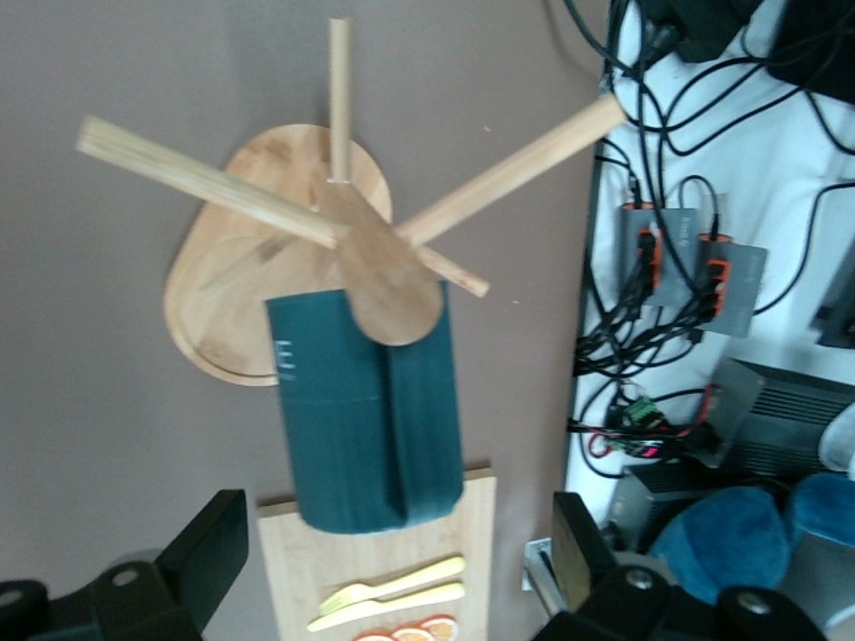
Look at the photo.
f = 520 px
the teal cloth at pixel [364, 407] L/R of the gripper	left
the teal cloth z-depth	18.6 cm
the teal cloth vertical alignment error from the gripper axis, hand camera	up: 3.1 cm
